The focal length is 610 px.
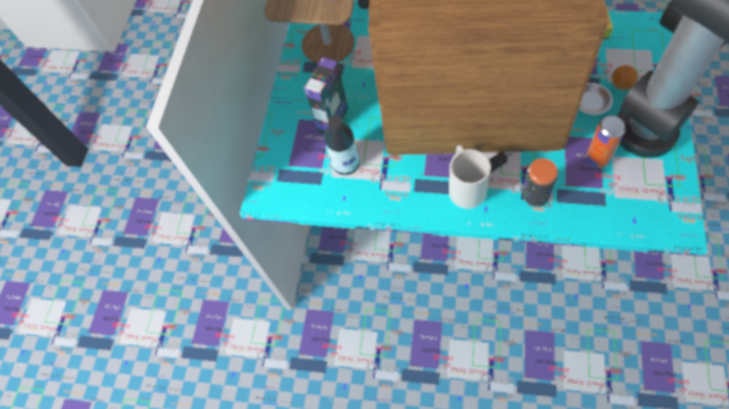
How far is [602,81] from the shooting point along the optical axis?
1427 millimetres

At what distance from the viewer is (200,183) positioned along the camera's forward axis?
124.3cm

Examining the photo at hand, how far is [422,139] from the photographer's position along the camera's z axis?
1.333 m

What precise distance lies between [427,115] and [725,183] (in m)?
1.379

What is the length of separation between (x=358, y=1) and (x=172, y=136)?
703 mm

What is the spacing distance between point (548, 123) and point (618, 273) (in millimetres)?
908

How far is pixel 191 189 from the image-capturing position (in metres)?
2.262

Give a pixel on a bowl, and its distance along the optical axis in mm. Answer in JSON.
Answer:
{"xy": [595, 99], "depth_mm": 1401}

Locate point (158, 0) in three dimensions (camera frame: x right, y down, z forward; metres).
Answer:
(-0.902, -0.899, 2.707)

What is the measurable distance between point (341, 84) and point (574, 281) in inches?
42.25

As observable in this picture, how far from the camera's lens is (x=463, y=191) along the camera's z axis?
125.4cm

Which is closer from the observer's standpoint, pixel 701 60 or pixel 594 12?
pixel 594 12

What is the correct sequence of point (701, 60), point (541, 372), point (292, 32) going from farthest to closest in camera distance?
point (541, 372), point (292, 32), point (701, 60)

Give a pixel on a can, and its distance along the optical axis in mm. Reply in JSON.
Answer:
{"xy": [606, 140], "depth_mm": 1230}

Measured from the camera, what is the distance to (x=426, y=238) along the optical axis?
6.814ft

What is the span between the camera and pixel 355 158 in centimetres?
135.1

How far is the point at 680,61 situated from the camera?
109.5 cm

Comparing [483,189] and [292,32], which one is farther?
[292,32]

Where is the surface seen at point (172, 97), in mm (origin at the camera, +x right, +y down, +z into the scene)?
(-337, -191, 1096)

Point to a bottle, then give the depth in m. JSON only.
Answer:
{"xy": [341, 146], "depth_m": 1.278}
